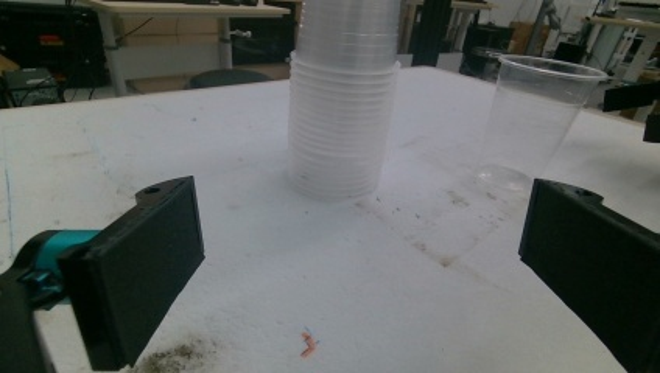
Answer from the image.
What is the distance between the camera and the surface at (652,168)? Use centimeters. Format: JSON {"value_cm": 34.7}
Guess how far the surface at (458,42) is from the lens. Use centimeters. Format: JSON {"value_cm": 262.8}
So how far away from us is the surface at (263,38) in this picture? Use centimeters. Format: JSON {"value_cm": 257.7}
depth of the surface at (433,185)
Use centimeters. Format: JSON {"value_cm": 26.9}
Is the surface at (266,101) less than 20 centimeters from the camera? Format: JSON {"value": false}
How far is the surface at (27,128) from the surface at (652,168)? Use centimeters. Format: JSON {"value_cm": 59.6}
